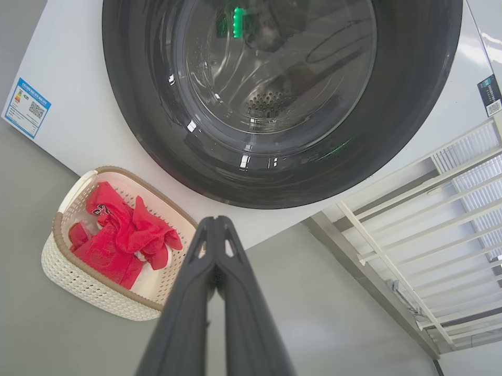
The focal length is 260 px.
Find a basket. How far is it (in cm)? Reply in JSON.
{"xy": [137, 303], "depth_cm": 39.9}
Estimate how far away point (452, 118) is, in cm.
39.7
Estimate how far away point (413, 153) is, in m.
0.437
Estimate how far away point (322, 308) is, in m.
1.120
